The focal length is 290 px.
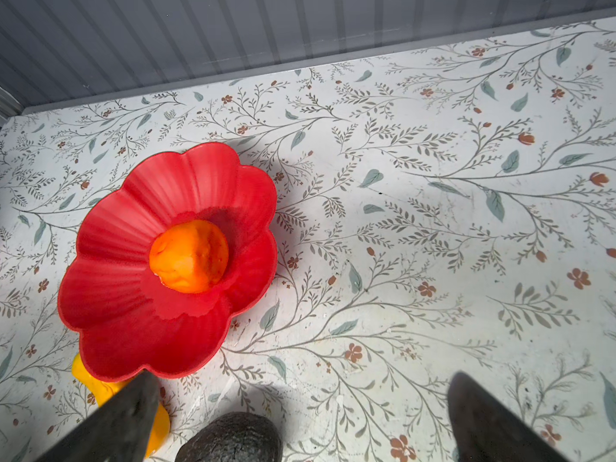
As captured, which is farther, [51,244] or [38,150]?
[38,150]

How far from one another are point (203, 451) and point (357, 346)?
14.8cm

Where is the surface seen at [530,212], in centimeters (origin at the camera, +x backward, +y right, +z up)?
(-29.4, 22.2, 1.8)

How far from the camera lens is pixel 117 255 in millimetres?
353

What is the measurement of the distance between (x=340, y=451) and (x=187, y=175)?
1.064ft

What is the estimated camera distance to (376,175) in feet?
1.144

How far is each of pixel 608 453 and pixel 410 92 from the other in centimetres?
37.5

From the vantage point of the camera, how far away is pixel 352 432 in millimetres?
252

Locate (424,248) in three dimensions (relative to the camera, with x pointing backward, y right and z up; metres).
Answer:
(-0.302, 0.119, -0.017)

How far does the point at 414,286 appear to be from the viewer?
289mm

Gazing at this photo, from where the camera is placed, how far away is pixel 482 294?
0.274 metres

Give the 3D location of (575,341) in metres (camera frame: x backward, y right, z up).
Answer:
(-0.246, 0.219, -0.084)

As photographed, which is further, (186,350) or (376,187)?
(376,187)

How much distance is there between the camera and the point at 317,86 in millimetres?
431

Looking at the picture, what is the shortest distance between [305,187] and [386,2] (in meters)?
0.284

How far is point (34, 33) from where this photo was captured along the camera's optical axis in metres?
0.480

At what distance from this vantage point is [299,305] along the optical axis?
1.001ft

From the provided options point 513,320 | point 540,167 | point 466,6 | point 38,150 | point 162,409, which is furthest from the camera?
point 38,150

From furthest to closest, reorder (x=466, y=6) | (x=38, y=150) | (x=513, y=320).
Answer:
(x=38, y=150) → (x=466, y=6) → (x=513, y=320)

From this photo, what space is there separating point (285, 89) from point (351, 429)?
0.415 metres

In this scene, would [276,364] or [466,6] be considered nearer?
[276,364]

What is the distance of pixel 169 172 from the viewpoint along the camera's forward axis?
1.214ft

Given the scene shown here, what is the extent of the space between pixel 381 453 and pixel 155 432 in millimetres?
196
